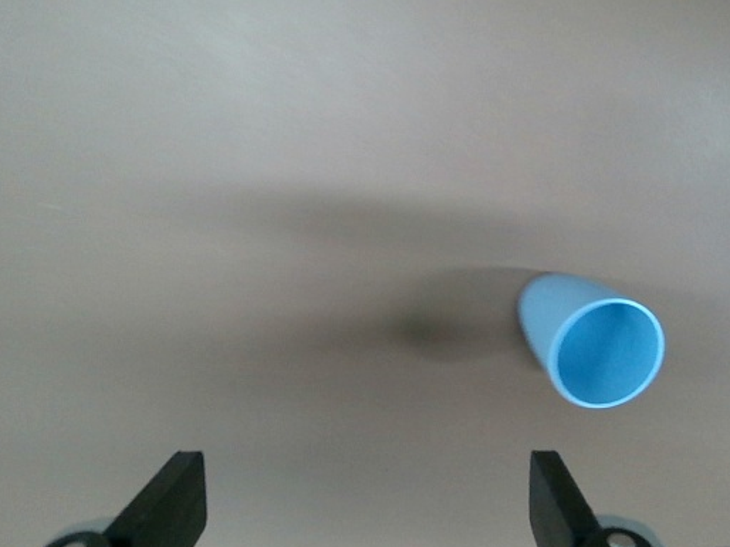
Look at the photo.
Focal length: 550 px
How far into the scene is point 412,455, counting from the camera?
A: 81.9 cm
B: 17.7 cm
C: 49.2 cm
D: 29.5 cm
C
Is point 394,54 or is point 121,421 the farther one from the camera?
A: point 121,421
B: point 394,54
A
Estimate, in the real 3D scene, the distance from point 287,49 to point 713,218.
A: 73.9 cm
B: 18.2 cm
C: 36.7 cm
D: 149.1 cm
C
Calculate the distance from point 554,108 to point 412,455.
A: 7.6 cm
B: 15.5 cm
C: 31.6 cm
D: 3.8 cm
C
depth from camera for point 554,108
A: 40.5 cm
B: 129.5 cm
C: 22.7 cm
D: 72.4 cm
A
I need the actual distance from point 394,54 to point 121,421, not the on-screen one.
A: 69.5 cm
B: 36.0 cm
B
What depth does the camera see point 605,155 at?
A: 29.8 cm
B: 41.7 cm
C: 58.5 cm
B
